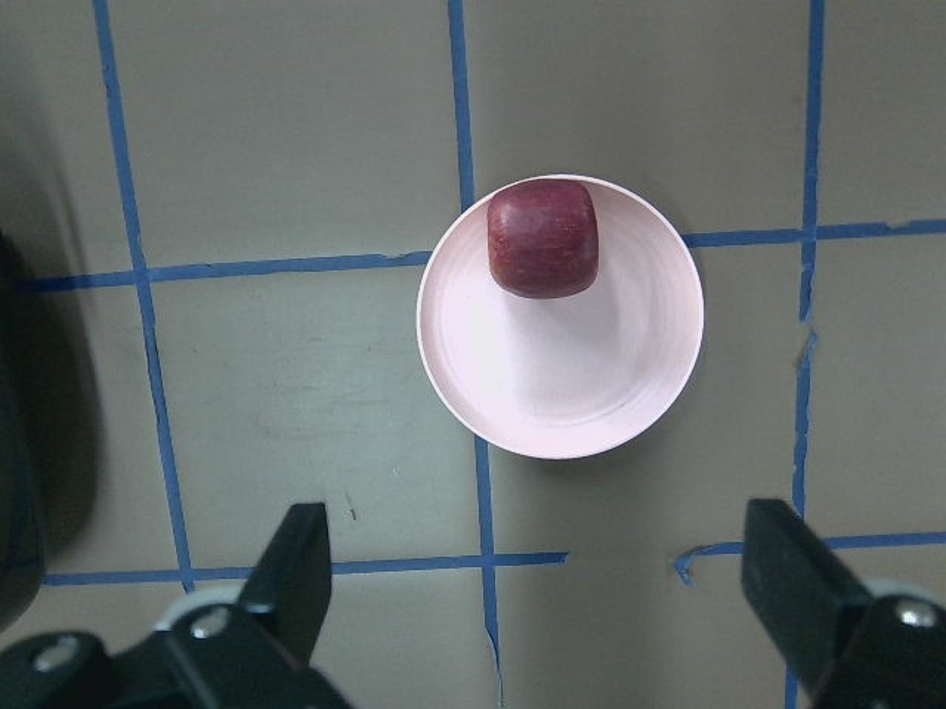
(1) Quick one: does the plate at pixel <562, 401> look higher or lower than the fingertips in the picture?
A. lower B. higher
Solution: B.
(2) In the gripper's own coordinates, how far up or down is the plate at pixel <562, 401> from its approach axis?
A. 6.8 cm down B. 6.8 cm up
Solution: A.
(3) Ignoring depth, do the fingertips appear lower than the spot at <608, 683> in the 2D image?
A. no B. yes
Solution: A.
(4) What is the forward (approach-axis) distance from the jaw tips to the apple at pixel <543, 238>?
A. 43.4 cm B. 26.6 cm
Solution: B.
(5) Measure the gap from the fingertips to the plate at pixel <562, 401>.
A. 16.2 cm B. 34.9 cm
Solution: B.
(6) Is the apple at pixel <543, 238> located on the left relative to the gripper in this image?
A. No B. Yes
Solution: A.
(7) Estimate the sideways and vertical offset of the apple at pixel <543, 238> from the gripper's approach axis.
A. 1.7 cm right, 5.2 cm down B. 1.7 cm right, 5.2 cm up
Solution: B.
